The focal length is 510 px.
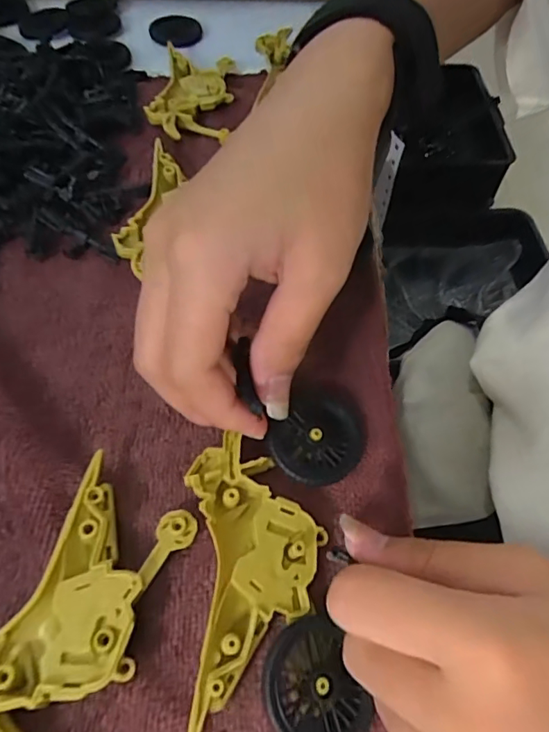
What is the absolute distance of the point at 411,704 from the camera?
135 millimetres

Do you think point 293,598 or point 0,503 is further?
point 0,503

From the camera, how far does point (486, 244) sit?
105.9cm

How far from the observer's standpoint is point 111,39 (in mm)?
376

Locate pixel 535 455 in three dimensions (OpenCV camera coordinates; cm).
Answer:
(13.4, 4.6, 25.9)

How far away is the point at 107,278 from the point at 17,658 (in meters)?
0.166

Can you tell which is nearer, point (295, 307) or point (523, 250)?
point (295, 307)

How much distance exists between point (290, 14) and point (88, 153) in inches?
9.54

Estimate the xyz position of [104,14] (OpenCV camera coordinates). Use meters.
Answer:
(-0.131, -0.270, 0.391)

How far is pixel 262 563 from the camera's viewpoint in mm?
182

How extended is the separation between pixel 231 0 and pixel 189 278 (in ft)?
1.257

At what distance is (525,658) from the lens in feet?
0.398

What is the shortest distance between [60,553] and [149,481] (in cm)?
4.0

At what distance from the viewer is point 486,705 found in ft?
0.390

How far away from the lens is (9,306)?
0.250 metres

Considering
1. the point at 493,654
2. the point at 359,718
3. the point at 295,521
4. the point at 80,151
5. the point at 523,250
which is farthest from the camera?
the point at 523,250

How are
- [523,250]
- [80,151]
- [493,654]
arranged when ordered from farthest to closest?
1. [523,250]
2. [80,151]
3. [493,654]

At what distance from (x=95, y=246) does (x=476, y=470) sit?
25.1 cm

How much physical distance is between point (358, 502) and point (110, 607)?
97 millimetres

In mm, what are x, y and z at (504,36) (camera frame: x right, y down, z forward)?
(152, -216, 326)

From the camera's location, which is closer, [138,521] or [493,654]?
[493,654]

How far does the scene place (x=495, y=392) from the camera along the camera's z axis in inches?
11.94

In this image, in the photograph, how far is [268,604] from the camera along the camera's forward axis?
0.575ft
